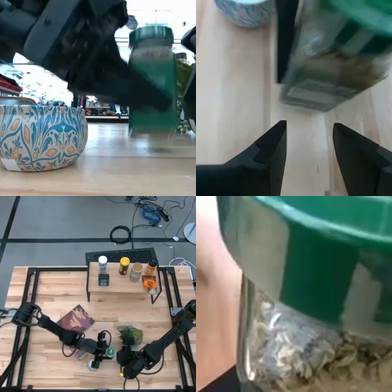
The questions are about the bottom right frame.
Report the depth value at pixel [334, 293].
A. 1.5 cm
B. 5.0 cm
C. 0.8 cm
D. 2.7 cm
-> B
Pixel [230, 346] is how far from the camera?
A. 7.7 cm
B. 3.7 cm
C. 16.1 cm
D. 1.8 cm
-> C
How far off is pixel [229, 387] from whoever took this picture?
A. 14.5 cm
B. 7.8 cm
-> B
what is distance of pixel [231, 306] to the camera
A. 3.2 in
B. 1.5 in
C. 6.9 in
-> C
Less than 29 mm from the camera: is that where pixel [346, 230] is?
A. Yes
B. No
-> B
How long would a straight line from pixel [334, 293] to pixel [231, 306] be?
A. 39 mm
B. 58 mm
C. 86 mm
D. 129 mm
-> D
